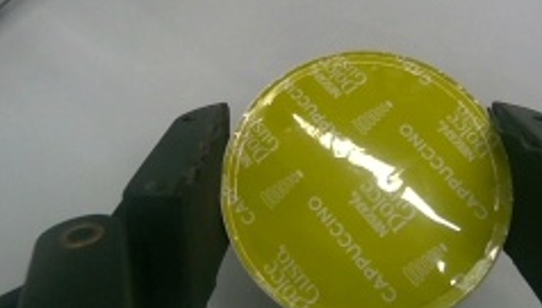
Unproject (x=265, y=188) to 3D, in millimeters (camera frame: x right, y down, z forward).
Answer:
(-1, 6, 89)

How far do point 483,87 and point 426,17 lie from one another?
2.8cm

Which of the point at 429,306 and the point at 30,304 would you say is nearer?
the point at 30,304

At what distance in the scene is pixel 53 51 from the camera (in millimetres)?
147

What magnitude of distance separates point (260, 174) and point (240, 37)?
6.9 centimetres

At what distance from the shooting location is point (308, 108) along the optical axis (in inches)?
3.60

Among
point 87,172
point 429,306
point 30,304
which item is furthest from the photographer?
point 87,172

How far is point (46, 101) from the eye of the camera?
5.60 inches

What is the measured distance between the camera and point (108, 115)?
0.140 m

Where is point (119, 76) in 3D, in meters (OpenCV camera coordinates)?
(-0.043, -0.022, 0.144)

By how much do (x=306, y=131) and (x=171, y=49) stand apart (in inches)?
2.79

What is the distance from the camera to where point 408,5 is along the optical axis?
0.485ft

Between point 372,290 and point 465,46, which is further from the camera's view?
point 465,46

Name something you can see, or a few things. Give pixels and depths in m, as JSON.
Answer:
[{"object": "yellow-green capsule", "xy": [370, 185], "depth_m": 0.087}]

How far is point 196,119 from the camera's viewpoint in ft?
0.309

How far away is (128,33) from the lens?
148 mm

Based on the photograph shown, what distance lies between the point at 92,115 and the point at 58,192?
22 mm

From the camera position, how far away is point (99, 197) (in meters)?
0.134
